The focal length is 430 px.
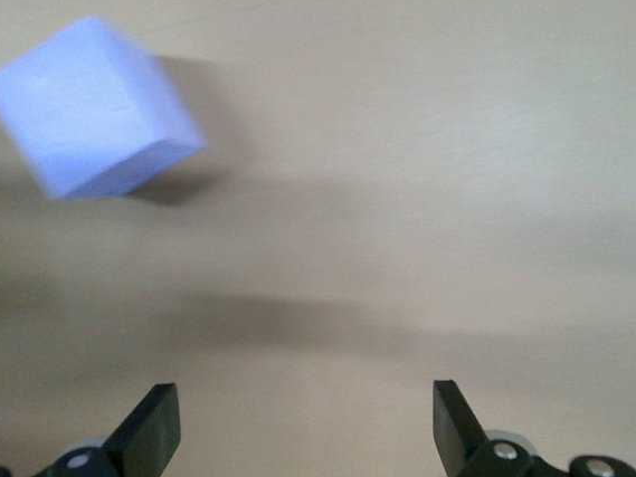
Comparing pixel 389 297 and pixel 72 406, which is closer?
pixel 389 297

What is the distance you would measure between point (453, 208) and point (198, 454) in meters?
0.229

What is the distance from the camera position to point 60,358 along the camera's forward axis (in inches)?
11.22

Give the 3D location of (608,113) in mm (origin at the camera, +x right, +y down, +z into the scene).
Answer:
(166, -72, 237)

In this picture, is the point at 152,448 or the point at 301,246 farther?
the point at 301,246

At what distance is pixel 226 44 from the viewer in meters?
0.247

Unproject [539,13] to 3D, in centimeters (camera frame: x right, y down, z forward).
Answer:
(12.3, -12.5, 23.1)

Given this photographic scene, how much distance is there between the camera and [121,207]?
0.875 feet

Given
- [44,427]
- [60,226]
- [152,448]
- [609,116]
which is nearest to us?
[152,448]

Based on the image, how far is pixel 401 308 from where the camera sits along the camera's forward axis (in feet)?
0.867

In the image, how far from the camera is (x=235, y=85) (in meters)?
0.250

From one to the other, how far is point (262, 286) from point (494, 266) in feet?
0.464

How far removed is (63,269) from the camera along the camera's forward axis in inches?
10.85

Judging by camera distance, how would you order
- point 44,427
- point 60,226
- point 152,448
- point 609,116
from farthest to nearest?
point 44,427 > point 60,226 > point 609,116 > point 152,448

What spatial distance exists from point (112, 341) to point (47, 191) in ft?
0.331

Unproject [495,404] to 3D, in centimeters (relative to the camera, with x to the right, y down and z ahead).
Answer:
(11.3, 10.5, 27.0)

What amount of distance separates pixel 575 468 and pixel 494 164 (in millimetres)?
184

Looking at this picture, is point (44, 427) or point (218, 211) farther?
point (44, 427)

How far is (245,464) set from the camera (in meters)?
0.289

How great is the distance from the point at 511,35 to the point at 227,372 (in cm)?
26.3

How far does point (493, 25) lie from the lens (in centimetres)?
23.4

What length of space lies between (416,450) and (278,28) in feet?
0.895

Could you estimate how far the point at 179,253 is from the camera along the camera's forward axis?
268 millimetres
